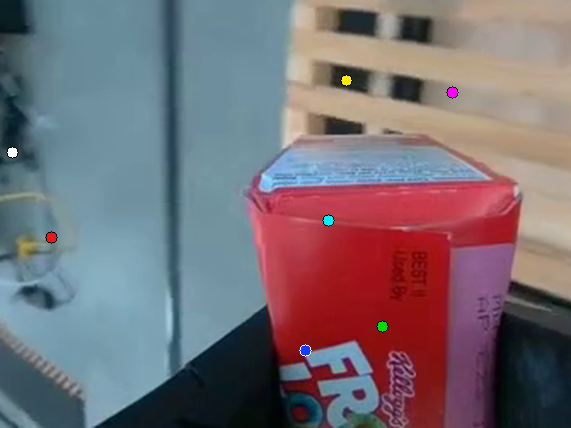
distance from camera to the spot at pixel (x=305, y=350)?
78mm.

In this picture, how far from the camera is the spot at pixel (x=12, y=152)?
3084mm.

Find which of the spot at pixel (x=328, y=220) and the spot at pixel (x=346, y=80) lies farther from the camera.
The spot at pixel (x=346, y=80).

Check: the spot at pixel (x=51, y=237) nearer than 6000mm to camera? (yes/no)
Yes.

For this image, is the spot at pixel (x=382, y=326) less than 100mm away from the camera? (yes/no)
Yes.

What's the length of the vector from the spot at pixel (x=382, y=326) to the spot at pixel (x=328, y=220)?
17mm.

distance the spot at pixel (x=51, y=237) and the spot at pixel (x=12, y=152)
510mm.

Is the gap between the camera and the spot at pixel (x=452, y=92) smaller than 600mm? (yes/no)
Yes.

